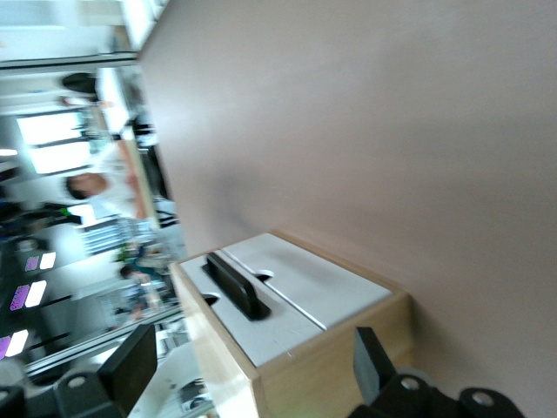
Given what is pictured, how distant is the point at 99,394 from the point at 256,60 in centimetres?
53.4

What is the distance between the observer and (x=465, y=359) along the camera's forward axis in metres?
0.343

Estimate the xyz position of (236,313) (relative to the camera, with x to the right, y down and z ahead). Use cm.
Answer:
(-5.3, 12.3, 40.2)

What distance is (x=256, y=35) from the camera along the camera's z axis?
520mm

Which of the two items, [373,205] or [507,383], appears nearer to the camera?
[507,383]

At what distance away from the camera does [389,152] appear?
35.5 cm

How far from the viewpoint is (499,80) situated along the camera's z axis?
24.4 cm

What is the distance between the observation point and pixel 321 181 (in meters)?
0.477

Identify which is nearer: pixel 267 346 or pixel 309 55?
pixel 267 346

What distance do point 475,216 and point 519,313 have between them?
0.088m

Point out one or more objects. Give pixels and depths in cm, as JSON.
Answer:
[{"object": "drawer", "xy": [252, 335], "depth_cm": 35.4}]

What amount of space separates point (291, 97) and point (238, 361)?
1.153ft

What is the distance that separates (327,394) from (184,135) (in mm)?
892

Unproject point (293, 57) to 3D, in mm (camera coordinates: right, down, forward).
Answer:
(18, -206, 454)

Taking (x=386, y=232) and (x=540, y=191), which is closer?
(x=540, y=191)

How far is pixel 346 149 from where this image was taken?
41.1 centimetres

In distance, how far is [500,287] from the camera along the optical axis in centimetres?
28.9

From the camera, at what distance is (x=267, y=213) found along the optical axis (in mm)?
670
